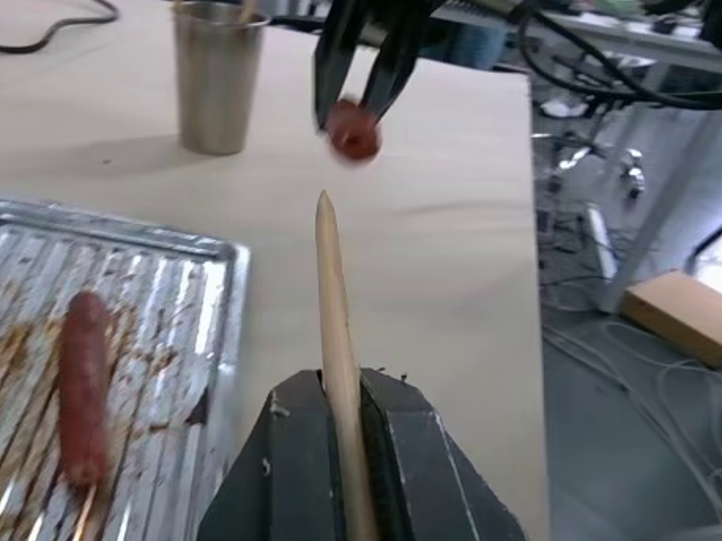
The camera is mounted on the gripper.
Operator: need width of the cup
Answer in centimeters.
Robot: 5.1 centimeters
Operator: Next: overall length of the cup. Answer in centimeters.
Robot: 10.1 centimeters
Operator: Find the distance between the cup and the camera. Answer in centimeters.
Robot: 39.5 centimeters
